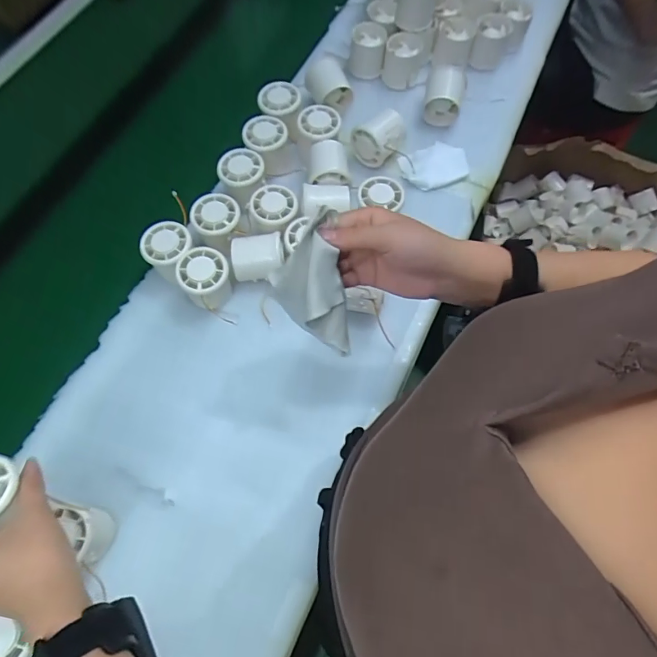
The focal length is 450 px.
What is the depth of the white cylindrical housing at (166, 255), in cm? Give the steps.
Endpoints: (182, 224), (160, 275)
Real size ≈ 6.4 cm
Size in the image = √((182 − 160)² + (275 − 224)²) = 56 px
Distance = focal length × real size / size in the image = 450 × 6.4 / 56 = 51.4 cm
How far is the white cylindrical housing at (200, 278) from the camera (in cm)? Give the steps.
Endpoints: (207, 246), (207, 310)
Real size ≈ 7.2 cm
Size in the image = 310 − 246 = 64 px
Distance = focal length × real size / size in the image = 450 × 7.2 / 64 = 50.6 cm
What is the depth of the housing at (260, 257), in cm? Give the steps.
Endpoints: (230, 257), (284, 257)
Real size ≈ 6.3 cm
Size in the image = 284 − 230 = 54 px
Distance = focal length × real size / size in the image = 450 × 6.3 / 54 = 52.5 cm
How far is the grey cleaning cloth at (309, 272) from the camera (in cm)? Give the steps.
Endpoints: (323, 207), (345, 354)
Real size ≈ 11.4 cm
Size in the image = √((345 − 323)² + (354 − 207)²) = 149 px
Distance = focal length × real size / size in the image = 450 × 11.4 / 149 = 34.4 cm
